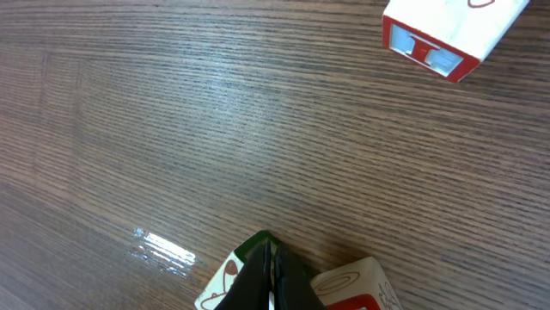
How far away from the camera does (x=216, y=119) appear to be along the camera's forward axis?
0.445 ft

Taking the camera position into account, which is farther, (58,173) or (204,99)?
(58,173)

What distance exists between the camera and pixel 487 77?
9.5 centimetres

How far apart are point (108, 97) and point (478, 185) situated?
0.186m

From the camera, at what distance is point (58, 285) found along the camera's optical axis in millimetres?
187

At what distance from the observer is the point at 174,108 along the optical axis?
5.69 inches

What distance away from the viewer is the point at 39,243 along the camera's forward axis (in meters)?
0.193

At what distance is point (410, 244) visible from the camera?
106 mm

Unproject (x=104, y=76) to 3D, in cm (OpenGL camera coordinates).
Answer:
(-9.9, 4.6, -16.3)

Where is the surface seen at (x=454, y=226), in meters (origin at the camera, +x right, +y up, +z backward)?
(0.066, -0.026, -0.100)

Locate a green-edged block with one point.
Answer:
[225,280]

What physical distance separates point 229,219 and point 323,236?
4.5cm

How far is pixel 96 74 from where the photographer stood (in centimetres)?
16.5

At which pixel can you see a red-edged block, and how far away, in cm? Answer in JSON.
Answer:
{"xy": [357, 284], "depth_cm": 9.2}

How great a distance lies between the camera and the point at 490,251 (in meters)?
0.096

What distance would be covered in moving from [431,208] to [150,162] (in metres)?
0.136

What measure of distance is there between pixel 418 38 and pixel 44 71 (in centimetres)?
22.2

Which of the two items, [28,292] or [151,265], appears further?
[28,292]

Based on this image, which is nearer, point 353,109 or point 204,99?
point 353,109
